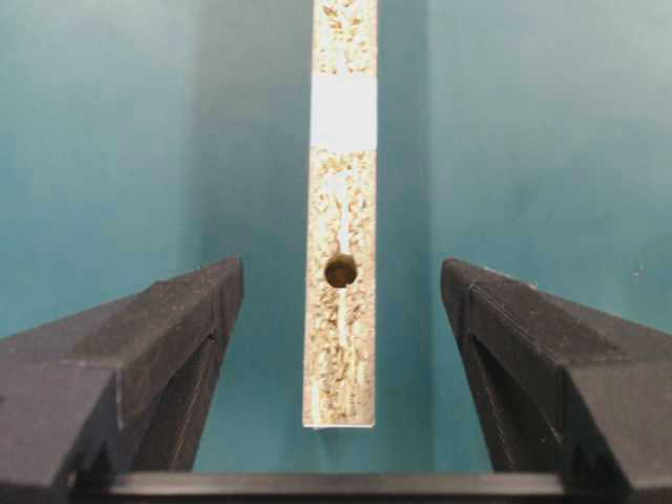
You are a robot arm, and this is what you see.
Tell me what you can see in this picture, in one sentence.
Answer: A narrow, speckled strip with a round hole and a white patch lies on a plain surface, with a dark finger on either side of it.
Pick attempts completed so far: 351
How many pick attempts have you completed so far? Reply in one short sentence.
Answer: I have completed 351 pick attempts so far.
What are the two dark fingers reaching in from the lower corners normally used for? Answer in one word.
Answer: Gripping
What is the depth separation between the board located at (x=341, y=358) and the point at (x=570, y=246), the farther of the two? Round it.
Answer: ~2 in
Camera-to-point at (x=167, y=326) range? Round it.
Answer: ~4 in
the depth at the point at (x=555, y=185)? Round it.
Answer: ~8 in
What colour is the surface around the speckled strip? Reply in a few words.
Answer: Dull teal, or blue-green.
